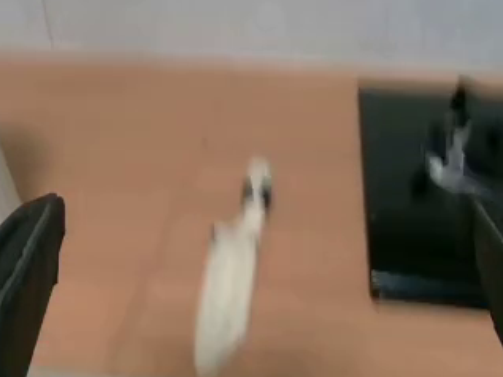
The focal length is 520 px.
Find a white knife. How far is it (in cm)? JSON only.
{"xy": [230, 292], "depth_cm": 42.0}
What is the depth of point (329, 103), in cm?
68.8
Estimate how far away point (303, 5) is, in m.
0.789
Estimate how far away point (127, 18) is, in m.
0.838
